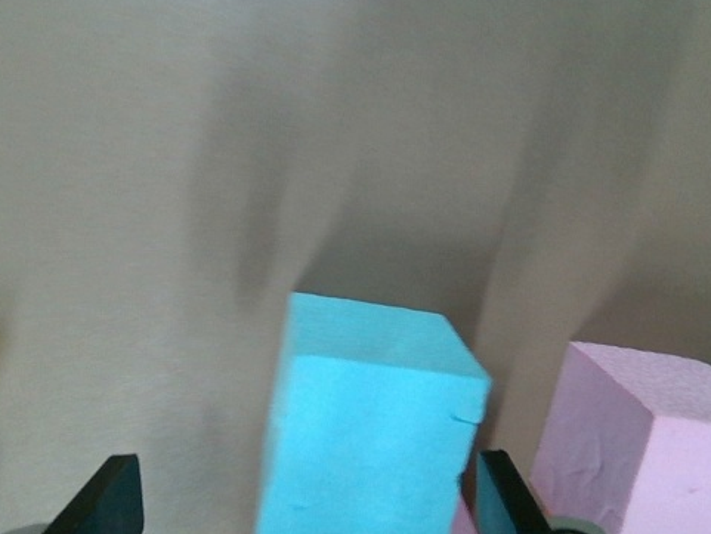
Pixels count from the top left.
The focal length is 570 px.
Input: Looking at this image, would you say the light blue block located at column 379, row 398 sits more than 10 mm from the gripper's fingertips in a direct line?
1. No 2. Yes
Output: 2
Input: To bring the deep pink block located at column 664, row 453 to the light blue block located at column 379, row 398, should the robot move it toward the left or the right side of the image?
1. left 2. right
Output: 1
